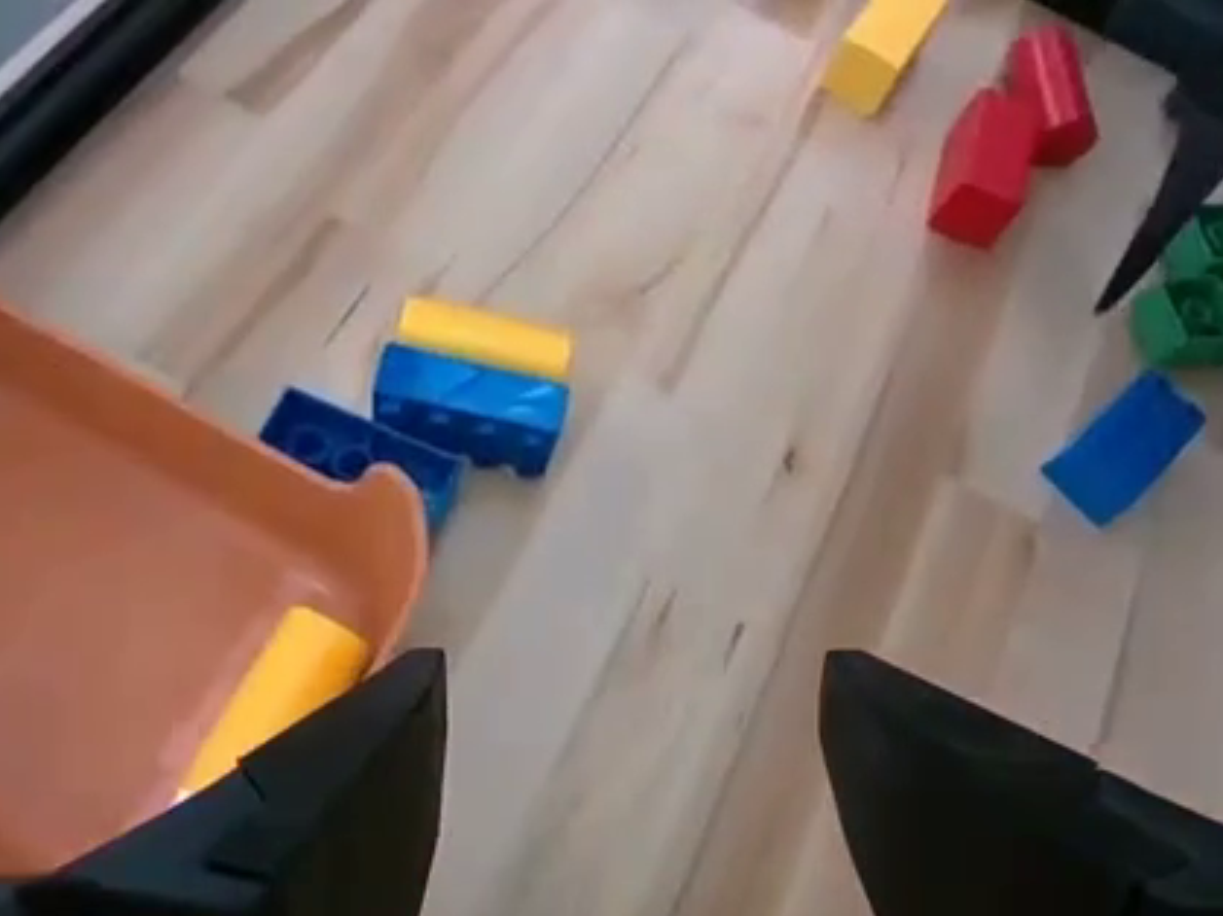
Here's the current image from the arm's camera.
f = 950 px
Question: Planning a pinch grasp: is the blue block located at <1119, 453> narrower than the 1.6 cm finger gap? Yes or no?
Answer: No

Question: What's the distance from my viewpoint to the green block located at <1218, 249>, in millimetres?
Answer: Approx. 419 mm

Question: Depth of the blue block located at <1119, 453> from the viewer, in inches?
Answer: Approx. 15 in

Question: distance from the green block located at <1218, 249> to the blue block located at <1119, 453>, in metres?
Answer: Approx. 0.13 m

